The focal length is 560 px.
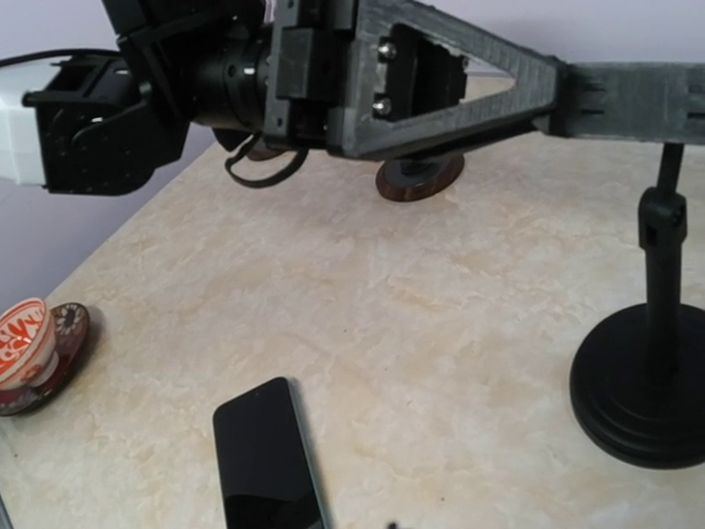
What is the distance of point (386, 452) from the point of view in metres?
0.364

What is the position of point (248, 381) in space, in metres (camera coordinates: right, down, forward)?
(-0.082, 0.098, 0.461)

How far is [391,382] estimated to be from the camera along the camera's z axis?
40.3cm

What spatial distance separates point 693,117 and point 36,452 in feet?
1.937

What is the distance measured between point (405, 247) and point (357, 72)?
0.307m

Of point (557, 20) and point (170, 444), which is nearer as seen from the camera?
point (170, 444)

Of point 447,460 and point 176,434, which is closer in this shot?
point 447,460

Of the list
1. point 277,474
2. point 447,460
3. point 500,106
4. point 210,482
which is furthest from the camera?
point 210,482

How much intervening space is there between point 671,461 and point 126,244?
67.3 cm

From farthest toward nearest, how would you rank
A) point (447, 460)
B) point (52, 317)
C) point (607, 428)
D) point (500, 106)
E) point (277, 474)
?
1. point (52, 317)
2. point (277, 474)
3. point (447, 460)
4. point (607, 428)
5. point (500, 106)

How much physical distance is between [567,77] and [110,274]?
2.081ft

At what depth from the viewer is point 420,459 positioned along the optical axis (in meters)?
0.351

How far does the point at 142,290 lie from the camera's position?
24.75 inches

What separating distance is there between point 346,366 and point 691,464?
9.84 inches

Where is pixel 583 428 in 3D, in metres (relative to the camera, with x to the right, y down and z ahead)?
(0.143, 0.099, 0.318)

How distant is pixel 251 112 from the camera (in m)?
0.259

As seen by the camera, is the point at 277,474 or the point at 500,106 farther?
the point at 277,474

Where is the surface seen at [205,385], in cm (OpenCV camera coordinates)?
(-12.3, 10.5, 47.7)

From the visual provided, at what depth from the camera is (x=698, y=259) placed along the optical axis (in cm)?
36.5

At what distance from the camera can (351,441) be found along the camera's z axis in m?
0.381

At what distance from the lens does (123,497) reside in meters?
0.421

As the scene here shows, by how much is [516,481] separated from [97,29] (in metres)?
0.753

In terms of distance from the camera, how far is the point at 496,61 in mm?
185
